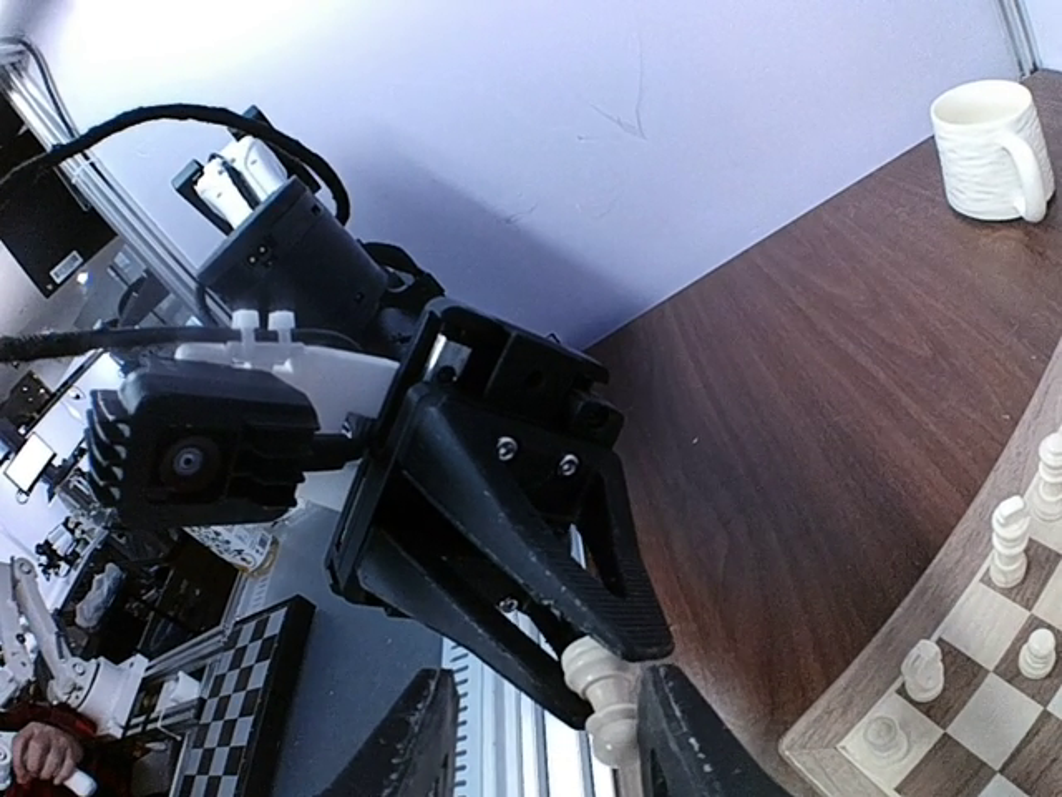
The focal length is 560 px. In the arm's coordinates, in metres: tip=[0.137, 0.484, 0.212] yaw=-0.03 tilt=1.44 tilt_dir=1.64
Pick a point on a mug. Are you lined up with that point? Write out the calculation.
Mug: at (986, 123)
Where the gripper would land, going straight down: (585, 717)
Error right in the picture ~ 0.319 m
Error up in the picture ~ 0.297 m
Picture right, in the arm's axes = (cos(yaw), sin(yaw)) = (cos(-0.03), sin(-0.03)) = (1.000, -0.030)
Picture up, in the arm's axes = (-sin(yaw), cos(yaw)) = (0.030, 1.000)
Move = error right * picture right + error up * picture up = 0.319 * (1.000, -0.030) + 0.297 * (0.030, 1.000) = (0.328, 0.287) m
New position = tip + move = (0.137, 0.484) + (0.328, 0.287) = (0.465, 0.771) m
Length of the move = sqrt(0.328**2 + 0.287**2) = 0.436 m
Lined up (within 0.02 m)? 0.436 >= 0.02, so no
